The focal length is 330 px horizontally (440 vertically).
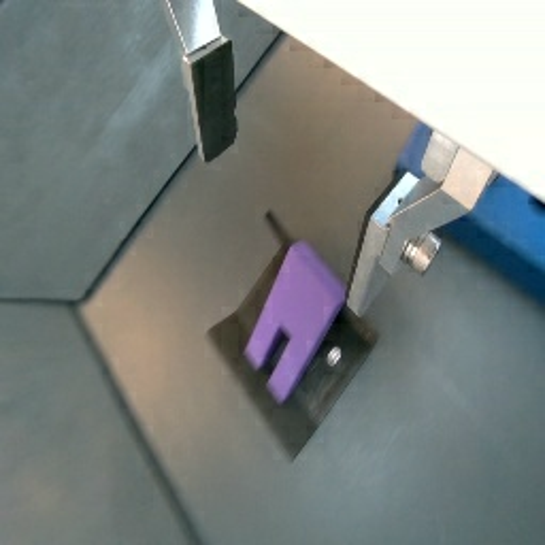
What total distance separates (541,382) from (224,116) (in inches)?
12.04

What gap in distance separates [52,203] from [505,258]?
0.460 meters

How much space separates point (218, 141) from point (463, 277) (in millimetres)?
258

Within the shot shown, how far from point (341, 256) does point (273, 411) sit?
13.4 centimetres

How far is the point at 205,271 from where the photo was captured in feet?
1.237

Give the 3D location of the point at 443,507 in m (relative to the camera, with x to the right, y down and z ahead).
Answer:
(0.151, 0.150, 0.279)

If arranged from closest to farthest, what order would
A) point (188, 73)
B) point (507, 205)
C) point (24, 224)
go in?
point (188, 73), point (507, 205), point (24, 224)

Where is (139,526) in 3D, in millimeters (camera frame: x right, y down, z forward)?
(-120, 181, 312)

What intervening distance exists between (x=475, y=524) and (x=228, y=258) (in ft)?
0.954

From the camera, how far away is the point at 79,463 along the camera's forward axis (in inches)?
12.80

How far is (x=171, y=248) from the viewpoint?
39.4 cm

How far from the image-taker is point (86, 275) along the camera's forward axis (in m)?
0.405

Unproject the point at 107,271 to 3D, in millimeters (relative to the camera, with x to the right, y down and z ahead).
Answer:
(-198, -1, 413)

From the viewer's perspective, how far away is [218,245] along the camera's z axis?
0.379m

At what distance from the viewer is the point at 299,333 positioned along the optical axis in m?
0.279

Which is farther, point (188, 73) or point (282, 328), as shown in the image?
point (282, 328)

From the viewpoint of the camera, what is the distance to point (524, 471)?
0.270 metres

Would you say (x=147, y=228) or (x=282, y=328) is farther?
(x=147, y=228)

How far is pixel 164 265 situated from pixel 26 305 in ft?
0.568

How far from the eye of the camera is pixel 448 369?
0.975ft

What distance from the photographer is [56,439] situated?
330mm

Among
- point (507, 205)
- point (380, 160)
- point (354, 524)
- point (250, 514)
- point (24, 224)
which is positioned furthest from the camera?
point (24, 224)

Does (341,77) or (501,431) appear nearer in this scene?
(501,431)
